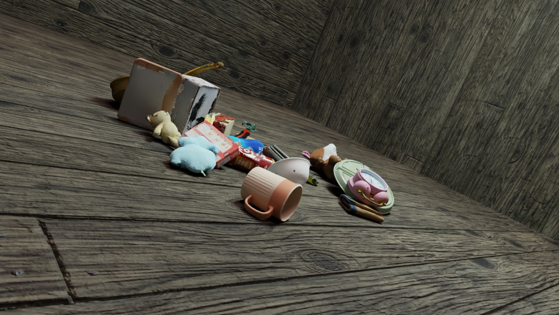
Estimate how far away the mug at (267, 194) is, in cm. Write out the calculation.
Edges: (242, 184), (296, 208)
Physical size ≈ 12.5 cm
Size in pixels = √((296 - 242)² + (208 - 184)²) = 59 px
Focal length ≈ 400 px
Distance = focal length · physical size / size in pixels = 400 · 12.5 / 59 = 84.7 cm
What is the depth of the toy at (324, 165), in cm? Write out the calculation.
Edges: (312, 151), (335, 181)
Physical size ≈ 13.7 cm
Size in pixels = √((335 - 312)² + (181 - 151)²) = 38 px
Distance = focal length · physical size / size in pixels = 400 · 13.7 / 38 = 144.2 cm
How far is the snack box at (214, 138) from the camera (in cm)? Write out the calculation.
Edges: (195, 126), (230, 160)
Physical size ≈ 12.9 cm
Size in pixels = √((230 - 195)² + (160 - 126)²) = 49 px
Distance = focal length · physical size / size in pixels = 400 · 12.9 / 49 = 105.3 cm
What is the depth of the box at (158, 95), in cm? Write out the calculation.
Edges: (110, 86), (220, 92)
Physical size ≈ 31.1 cm
Size in pixels = √((220 - 110)² + (92 - 86)²) = 110 px
Distance = focal length · physical size / size in pixels = 400 · 31.1 / 110 = 113.1 cm
